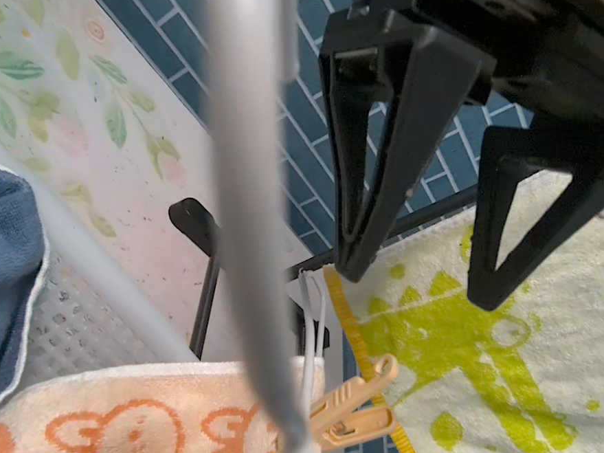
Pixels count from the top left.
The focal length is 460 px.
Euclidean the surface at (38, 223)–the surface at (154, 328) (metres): 0.094
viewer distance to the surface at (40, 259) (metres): 0.252
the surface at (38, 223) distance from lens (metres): 0.246
